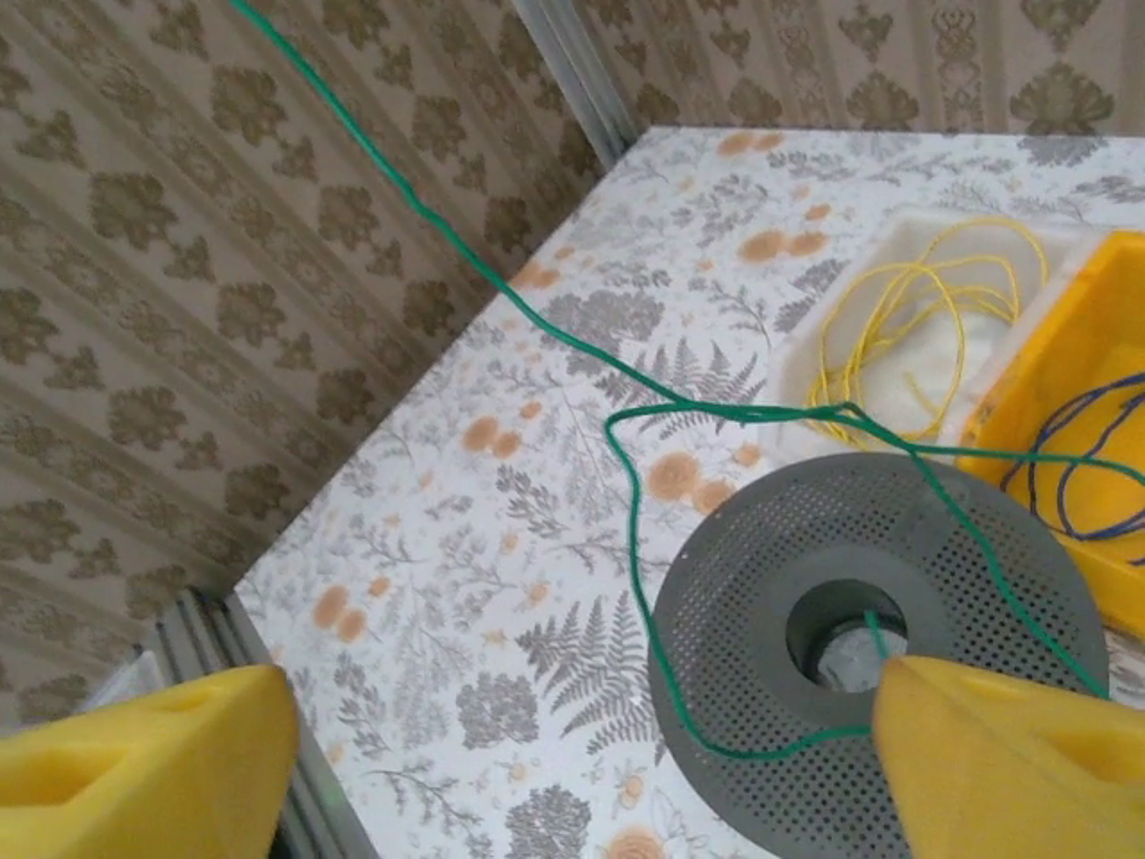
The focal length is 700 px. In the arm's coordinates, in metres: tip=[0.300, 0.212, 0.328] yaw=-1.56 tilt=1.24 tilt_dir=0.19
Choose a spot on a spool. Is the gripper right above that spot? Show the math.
Spool: pixel (770, 591)
Spot straight below the gripper: below the picture
Gap right in the picture ≈ -0.019 m
Gap up in the picture ≈ 0.144 m
Picture right, in the arm's axes = (cos(yaw), sin(yaw)) = (cos(-1.56), sin(-1.56)) = (0.011, -1.000)
Picture up, in the arm's axes = (-sin(yaw), cos(yaw)) = (1.000, 0.011)
Move = gap right × picture right + gap up × picture up = -0.019 × (0.011, -1.000) + 0.144 × (1.000, 0.011) = (0.144, 0.021) m
Goal = tip + move = (0.300, 0.212) + (0.144, 0.021) = (0.444, 0.233) m
Distance to move = √(0.144² + 0.021²) = 0.146 m
Lined up (within 0.02 m)? 0.146 ≥ 0.02, so no
